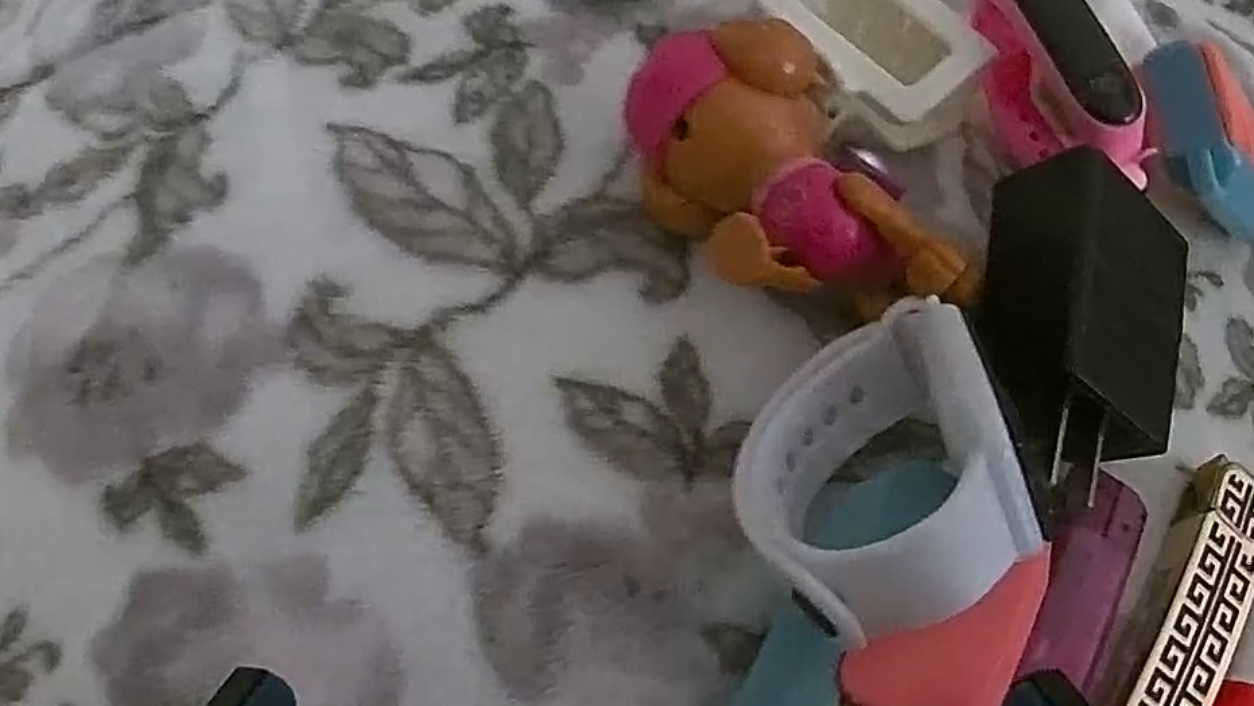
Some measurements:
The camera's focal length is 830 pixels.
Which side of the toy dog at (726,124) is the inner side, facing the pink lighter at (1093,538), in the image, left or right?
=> right
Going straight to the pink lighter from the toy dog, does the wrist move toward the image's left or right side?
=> right
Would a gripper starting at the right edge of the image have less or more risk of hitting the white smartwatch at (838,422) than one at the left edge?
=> more
